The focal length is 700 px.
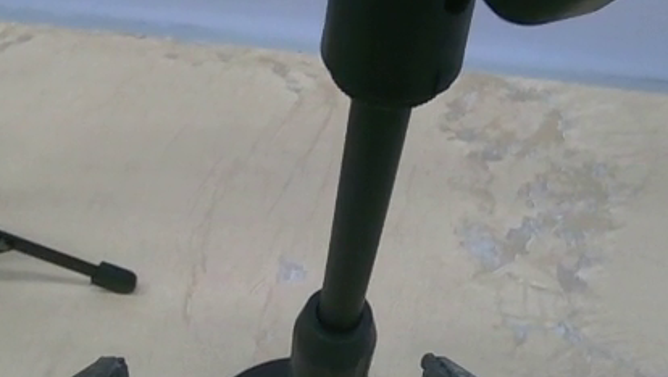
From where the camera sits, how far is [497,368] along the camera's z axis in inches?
13.94

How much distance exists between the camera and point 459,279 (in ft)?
1.266

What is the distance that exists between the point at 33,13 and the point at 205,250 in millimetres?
249

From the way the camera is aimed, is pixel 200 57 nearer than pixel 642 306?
No

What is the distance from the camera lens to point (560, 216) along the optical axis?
42.3 centimetres

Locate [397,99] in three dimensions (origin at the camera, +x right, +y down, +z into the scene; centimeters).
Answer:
(1.0, -1.4, 11.8)

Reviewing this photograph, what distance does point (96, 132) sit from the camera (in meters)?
0.426

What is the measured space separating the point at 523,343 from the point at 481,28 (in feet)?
0.800

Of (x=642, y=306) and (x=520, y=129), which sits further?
(x=520, y=129)

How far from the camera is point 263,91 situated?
1.524 feet

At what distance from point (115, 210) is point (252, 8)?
0.636ft

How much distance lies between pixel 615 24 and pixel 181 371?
1.255ft

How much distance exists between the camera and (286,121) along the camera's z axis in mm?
449

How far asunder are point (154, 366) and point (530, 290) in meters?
0.204

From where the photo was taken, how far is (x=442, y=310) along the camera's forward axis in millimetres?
372

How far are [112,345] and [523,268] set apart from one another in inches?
8.90

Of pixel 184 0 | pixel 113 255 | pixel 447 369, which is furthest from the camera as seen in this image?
pixel 184 0

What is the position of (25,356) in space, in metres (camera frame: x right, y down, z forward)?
(-0.152, 0.082, 0.327)

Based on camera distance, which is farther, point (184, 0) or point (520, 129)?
point (184, 0)

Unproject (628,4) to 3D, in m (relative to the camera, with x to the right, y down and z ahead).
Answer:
(0.199, -0.124, 0.502)

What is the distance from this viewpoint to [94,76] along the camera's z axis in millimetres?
457

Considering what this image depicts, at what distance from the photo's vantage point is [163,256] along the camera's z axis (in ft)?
1.226

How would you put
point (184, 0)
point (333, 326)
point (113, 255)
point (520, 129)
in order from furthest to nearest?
point (184, 0), point (520, 129), point (113, 255), point (333, 326)
